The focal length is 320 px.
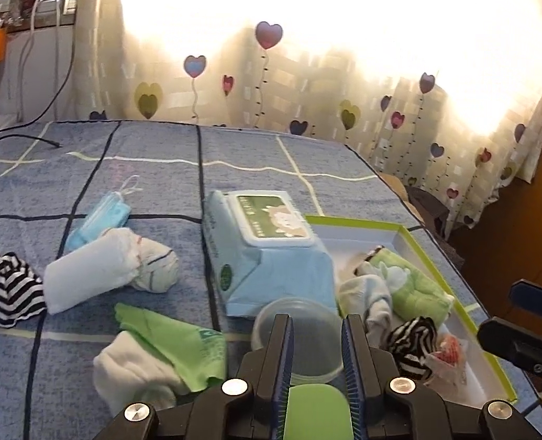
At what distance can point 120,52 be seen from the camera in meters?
0.528

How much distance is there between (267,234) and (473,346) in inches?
9.71

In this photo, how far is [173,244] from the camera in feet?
1.094

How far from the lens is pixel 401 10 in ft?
2.055

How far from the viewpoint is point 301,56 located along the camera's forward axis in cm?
64.3

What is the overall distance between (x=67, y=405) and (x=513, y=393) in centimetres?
38.9

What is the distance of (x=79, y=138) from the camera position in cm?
48.6

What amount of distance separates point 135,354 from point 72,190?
288mm

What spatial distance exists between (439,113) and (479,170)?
23.5 cm

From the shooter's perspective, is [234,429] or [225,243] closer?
[234,429]

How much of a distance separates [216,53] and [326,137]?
0.356 metres

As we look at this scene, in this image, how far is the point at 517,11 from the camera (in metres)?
0.574

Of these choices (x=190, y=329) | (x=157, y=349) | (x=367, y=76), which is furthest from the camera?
(x=367, y=76)

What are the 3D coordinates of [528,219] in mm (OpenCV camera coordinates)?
(835, -18, 808)

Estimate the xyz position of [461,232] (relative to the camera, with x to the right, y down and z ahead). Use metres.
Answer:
(0.706, 0.038, 1.051)

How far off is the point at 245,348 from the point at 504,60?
1.006m

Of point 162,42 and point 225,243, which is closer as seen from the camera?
point 225,243

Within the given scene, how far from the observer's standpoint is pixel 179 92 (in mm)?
589

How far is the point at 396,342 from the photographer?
258 millimetres

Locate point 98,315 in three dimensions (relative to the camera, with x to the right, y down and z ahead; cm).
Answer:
(-15.3, 7.9, 24.4)

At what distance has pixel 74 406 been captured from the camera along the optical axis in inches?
6.85

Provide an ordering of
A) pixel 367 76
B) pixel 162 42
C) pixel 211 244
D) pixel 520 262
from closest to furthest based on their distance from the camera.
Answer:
pixel 211 244
pixel 162 42
pixel 367 76
pixel 520 262
